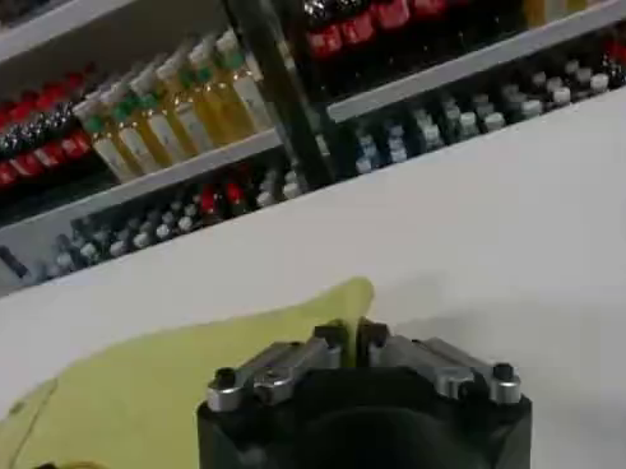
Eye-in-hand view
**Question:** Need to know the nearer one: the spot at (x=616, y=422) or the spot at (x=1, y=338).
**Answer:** The spot at (x=616, y=422) is nearer the lens.

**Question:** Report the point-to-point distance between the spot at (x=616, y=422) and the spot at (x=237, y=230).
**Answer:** Straight line: 35.2 cm.

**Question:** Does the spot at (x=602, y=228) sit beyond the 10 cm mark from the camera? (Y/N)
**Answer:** Y

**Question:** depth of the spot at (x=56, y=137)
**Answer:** Somewhere near 100.4 cm.

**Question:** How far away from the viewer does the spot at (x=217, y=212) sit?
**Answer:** Roughly 104.7 cm from the viewpoint.

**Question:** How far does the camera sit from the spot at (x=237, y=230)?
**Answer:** It's roughly 44.0 cm from the lens.

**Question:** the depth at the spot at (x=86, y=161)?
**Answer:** The depth is 103.2 cm.

